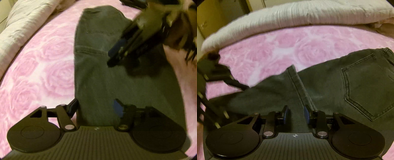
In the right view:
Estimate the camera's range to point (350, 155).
3.3 cm
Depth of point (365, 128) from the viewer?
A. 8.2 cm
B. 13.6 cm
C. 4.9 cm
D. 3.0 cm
C. 4.9 cm
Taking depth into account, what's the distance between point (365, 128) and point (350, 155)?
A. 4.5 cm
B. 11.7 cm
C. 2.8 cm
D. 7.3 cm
C. 2.8 cm
